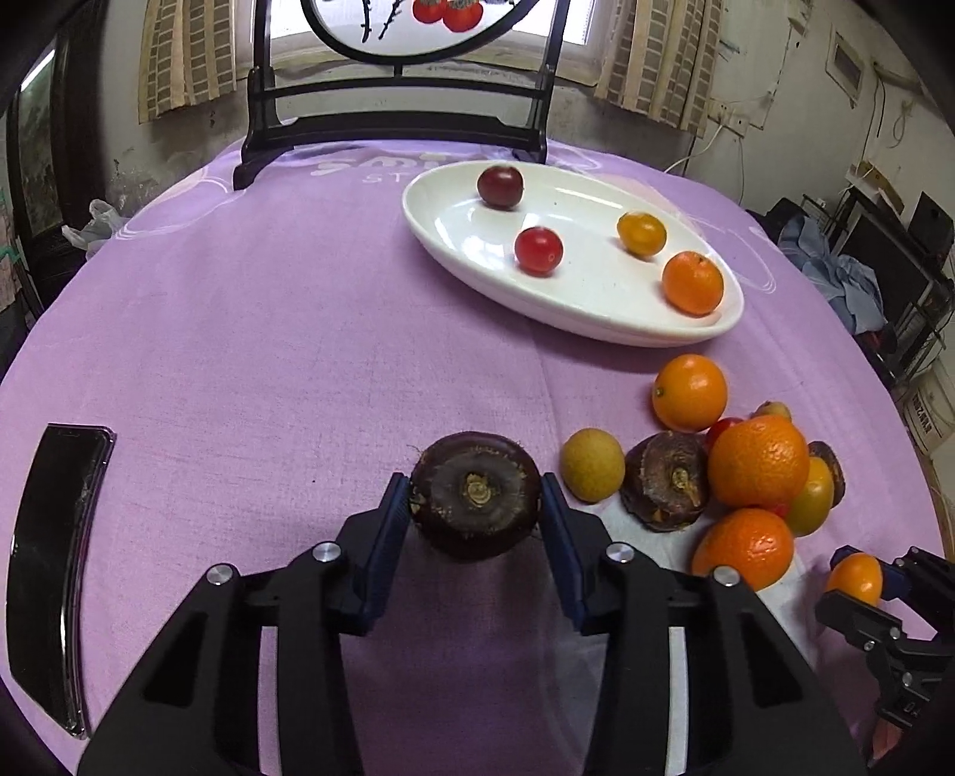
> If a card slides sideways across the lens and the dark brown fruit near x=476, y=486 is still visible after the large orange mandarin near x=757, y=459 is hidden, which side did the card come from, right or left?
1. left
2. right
2.
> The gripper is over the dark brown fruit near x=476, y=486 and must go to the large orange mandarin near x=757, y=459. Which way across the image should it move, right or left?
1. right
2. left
1.
